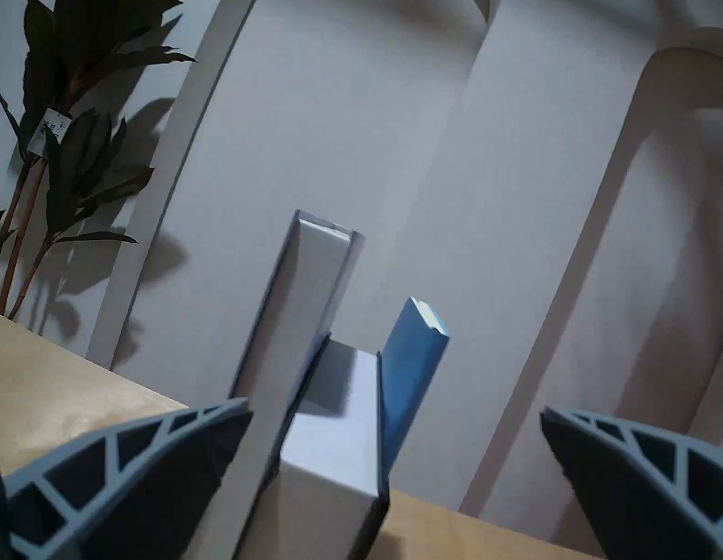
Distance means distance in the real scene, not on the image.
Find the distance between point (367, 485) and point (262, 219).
1.43 metres
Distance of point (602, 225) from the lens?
1.48 metres
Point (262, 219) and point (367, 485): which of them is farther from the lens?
point (262, 219)
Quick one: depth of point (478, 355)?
1.34 metres
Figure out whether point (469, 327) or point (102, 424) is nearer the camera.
point (102, 424)
